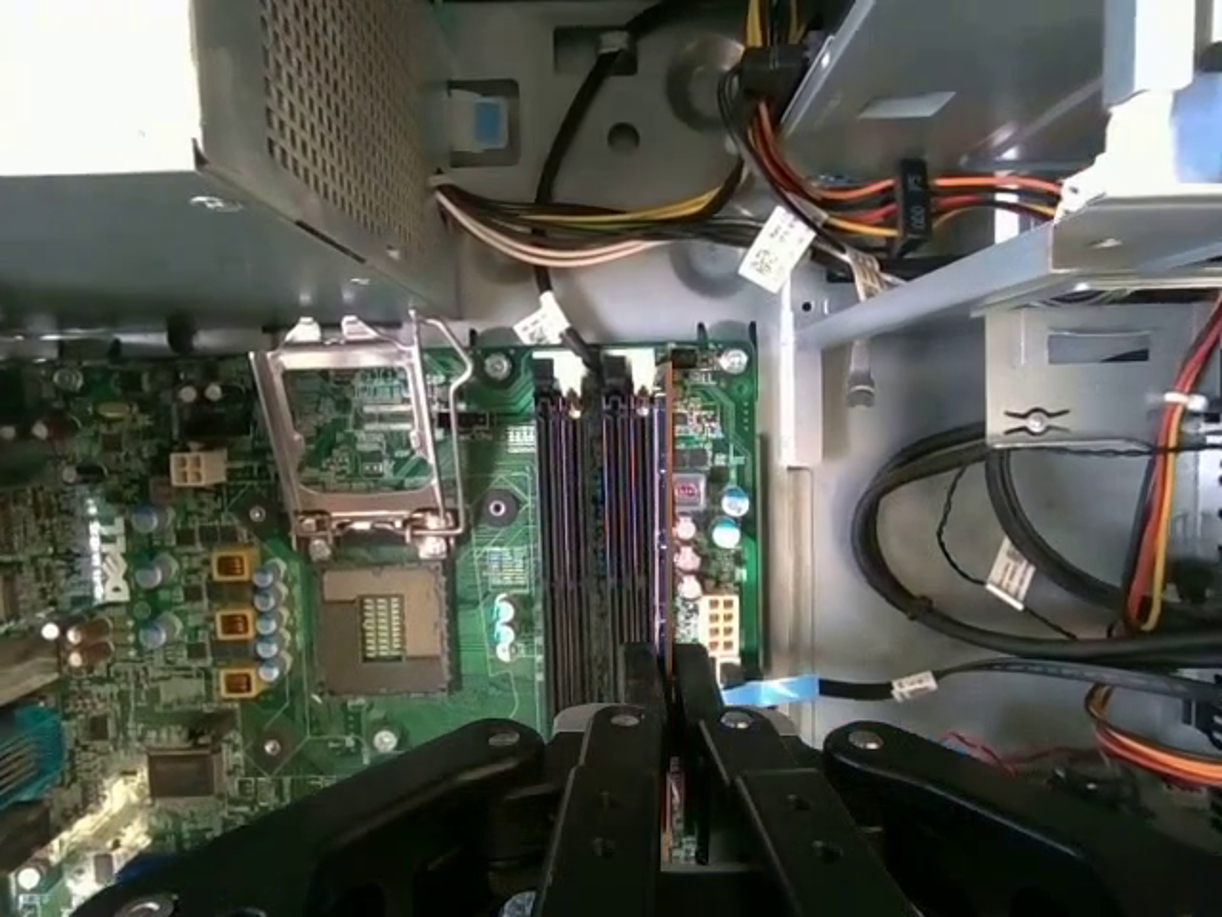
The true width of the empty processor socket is 4.0 cm.
